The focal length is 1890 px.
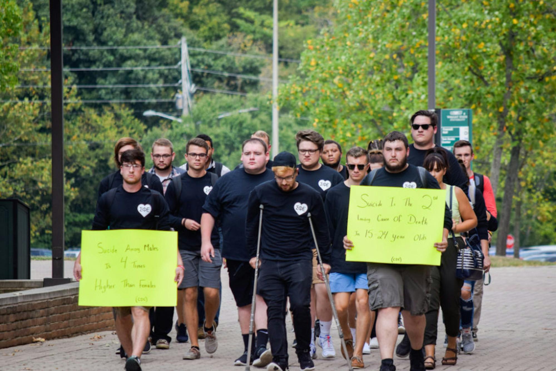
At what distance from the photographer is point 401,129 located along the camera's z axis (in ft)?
187

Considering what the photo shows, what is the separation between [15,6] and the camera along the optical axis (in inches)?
1320

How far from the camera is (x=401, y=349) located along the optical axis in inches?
715

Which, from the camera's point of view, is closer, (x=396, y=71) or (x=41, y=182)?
(x=396, y=71)

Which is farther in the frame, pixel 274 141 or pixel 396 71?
pixel 274 141

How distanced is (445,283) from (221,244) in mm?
3239

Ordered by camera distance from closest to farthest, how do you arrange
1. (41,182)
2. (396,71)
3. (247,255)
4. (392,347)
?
1. (392,347)
2. (247,255)
3. (396,71)
4. (41,182)

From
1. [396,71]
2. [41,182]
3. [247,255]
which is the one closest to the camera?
[247,255]

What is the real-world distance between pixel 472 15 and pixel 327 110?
47.6 ft

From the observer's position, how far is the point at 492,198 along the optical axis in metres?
19.8

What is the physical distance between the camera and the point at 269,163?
20859mm

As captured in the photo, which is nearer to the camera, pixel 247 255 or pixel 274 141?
pixel 247 255

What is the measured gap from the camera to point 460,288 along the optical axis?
16859 mm

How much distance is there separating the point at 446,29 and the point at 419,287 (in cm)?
3538

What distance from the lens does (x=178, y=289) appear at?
1877cm

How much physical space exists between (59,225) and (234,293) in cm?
471

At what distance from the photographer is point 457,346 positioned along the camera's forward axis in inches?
733

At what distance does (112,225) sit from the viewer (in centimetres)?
1627

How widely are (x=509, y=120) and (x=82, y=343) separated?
34.5m

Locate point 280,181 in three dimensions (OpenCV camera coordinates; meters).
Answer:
(0.02, -0.03, 15.79)

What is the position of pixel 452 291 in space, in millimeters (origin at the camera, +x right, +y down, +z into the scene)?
(1537, 931, 16641)

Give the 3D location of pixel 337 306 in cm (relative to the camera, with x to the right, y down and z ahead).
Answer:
(55, 112, 1747)

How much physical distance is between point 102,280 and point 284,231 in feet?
5.23
